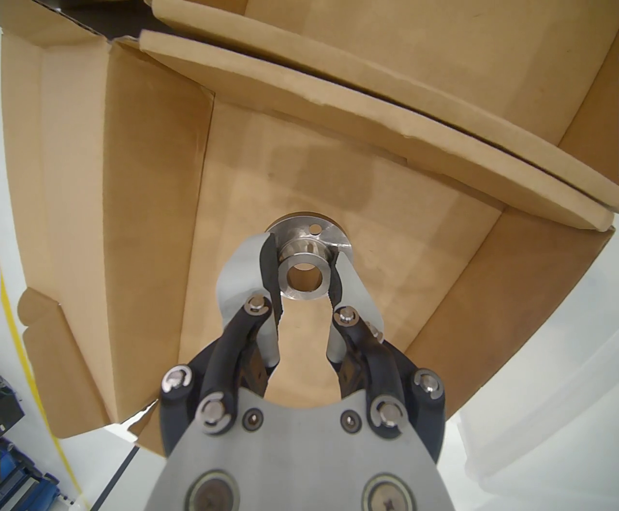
Is the cardboard box at (145, 203) more than 6 centimeters from where the picture was taken?
Yes.
How far away does the metal flanged bushing at (309, 229) sit from the point where this was shot?
13.8 centimeters.
So how far away from us is the surface at (258, 296) in this picture?
9.5 centimeters.
closer to camera: the surface at (305, 311) or the surface at (526, 265)?
The surface at (526, 265).
